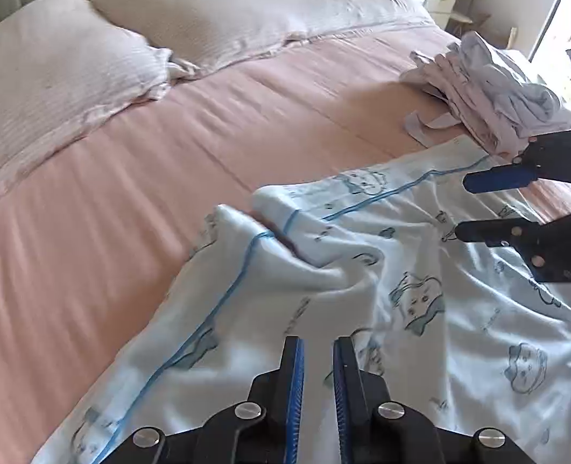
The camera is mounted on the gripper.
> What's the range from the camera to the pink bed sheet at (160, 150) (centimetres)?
That's 27.1 centimetres.
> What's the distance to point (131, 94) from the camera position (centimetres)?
About 31.8 centimetres from the camera.
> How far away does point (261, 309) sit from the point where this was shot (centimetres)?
Depth: 15.5 centimetres.
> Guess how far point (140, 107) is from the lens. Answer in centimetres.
31.0 centimetres or so.
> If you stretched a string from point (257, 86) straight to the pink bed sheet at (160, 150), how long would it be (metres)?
About 0.147 metres, straight-line.
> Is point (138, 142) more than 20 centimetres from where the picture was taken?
Yes
